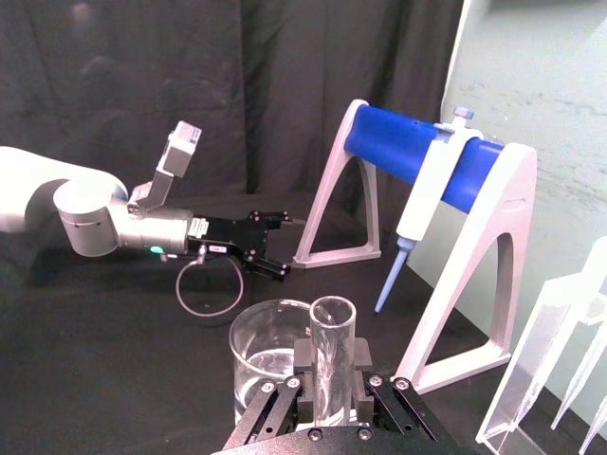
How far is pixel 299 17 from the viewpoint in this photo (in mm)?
809

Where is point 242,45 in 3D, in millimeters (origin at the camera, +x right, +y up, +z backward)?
(-129, 393, -795)

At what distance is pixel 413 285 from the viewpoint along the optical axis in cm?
63.1

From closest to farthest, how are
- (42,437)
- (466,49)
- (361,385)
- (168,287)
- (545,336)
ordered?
(361,385) → (545,336) → (42,437) → (168,287) → (466,49)

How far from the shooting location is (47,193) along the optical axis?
0.455 m

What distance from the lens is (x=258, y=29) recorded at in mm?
803

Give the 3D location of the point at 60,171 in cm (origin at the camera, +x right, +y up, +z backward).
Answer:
(-30.3, 7.2, -46.3)

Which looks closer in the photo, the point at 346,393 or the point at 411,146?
the point at 346,393

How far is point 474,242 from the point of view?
0.344m

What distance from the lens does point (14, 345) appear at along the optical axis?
438 mm

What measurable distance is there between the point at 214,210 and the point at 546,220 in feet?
2.272

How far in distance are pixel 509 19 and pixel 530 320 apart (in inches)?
28.47

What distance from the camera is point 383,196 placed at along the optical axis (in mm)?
1040

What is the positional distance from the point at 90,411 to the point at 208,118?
2.091 ft

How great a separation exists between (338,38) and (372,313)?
24.88 inches

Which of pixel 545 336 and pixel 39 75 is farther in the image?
pixel 39 75

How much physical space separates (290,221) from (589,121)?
556 millimetres

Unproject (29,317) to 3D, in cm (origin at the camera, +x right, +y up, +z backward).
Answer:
(-35.5, -11.6, -48.2)

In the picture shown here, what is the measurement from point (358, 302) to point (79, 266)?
446 millimetres

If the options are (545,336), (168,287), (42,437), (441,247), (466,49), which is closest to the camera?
(545,336)

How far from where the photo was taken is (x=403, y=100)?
0.929m

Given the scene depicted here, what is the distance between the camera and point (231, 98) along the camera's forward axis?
2.736ft

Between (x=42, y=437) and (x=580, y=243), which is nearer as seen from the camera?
(x=42, y=437)
